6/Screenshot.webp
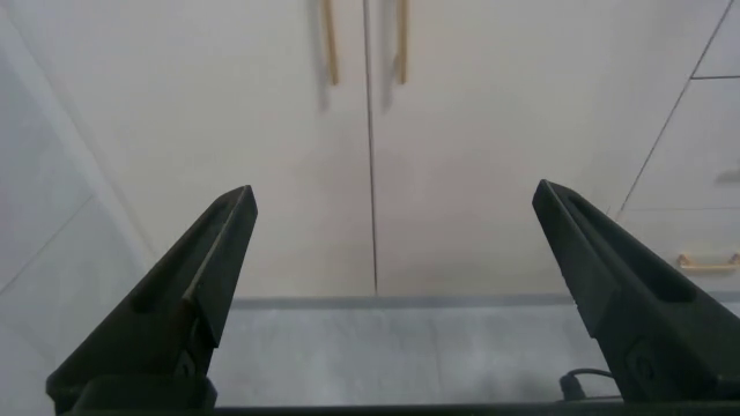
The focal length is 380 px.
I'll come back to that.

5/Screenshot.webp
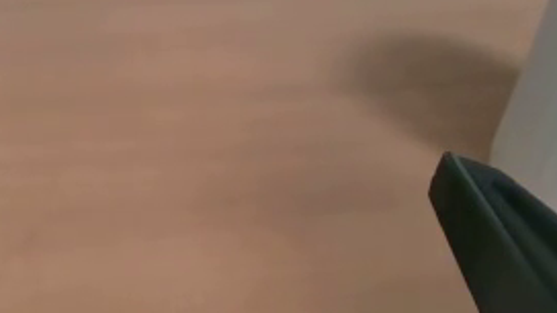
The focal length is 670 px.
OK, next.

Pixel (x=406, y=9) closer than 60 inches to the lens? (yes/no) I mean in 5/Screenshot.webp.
Yes

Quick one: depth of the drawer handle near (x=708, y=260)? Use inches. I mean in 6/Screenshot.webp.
Roughly 28.6 inches

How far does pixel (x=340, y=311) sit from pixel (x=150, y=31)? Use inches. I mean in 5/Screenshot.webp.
Roughly 14.6 inches

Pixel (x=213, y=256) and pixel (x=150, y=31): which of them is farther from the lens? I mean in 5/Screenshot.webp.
Pixel (x=150, y=31)

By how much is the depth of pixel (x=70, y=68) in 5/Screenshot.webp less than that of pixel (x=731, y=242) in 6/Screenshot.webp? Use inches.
4.4 inches

